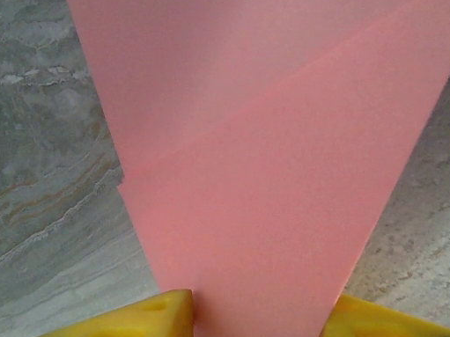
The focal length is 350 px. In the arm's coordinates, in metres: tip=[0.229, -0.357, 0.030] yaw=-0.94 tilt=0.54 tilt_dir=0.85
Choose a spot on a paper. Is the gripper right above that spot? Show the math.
Paper: at (256, 188)
Where the gripper would land: (246, 308)
Offset right in the picture ≈ 0.004 m
Offset up in the picture ≈ 0.032 m
Picture right, in the arm's axes = (cos(yaw), sin(yaw)) = (cos(-0.94), sin(-0.94)) = (0.590, -0.808)
Picture up, in the arm's axes = (-sin(yaw), cos(yaw)) = (0.808, 0.590)
Move = offset right * picture right + offset up * picture up = 0.004 * (0.590, -0.808) + 0.032 * (0.808, 0.590) = (0.028, 0.016) m
Goal = tip + move = (0.229, -0.357) + (0.028, 0.016) = (0.257, -0.341) m
Distance to move = sqrt(0.028^2 + 0.016^2) = 0.032 m
Lined up (within 0.02 m)? 0.032 >= 0.02, so no
